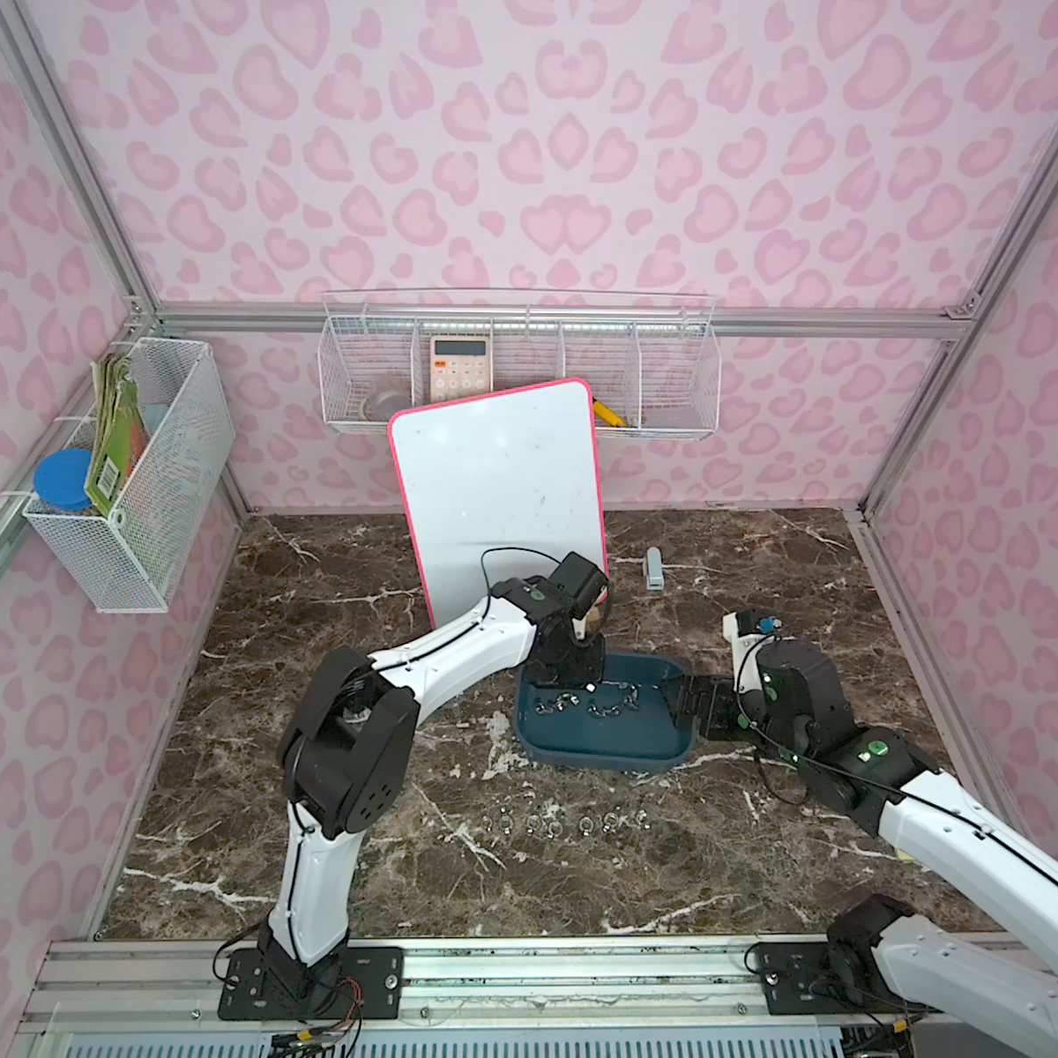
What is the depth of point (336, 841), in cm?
53.4
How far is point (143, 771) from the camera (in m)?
0.97
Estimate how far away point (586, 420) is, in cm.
91.6
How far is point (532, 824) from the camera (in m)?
0.86
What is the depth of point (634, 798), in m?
0.89
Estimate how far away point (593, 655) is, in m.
0.83
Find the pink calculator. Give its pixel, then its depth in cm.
(459, 363), 96.2 cm
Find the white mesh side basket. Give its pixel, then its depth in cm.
(163, 428), 79.3 cm
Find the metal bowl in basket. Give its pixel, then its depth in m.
(383, 404), 0.948 m
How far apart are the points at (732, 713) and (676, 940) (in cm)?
29.6
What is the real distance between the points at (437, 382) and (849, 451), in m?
0.75
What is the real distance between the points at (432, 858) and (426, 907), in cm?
5.7
